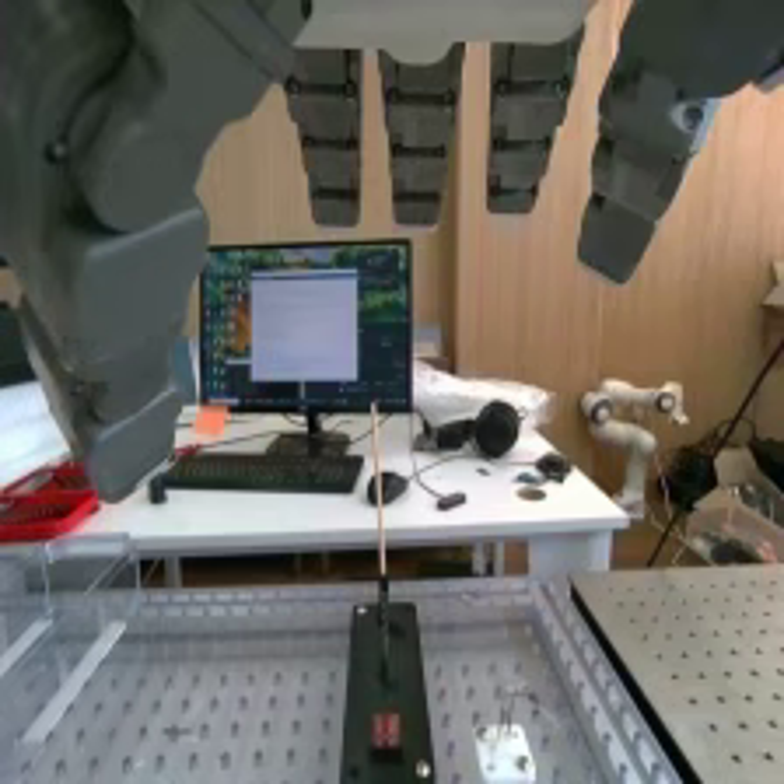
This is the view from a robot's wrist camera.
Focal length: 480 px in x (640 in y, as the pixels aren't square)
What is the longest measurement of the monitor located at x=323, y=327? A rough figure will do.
Somewhere around 2 feet.
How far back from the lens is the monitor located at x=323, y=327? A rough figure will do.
Somewhere near 4 feet.
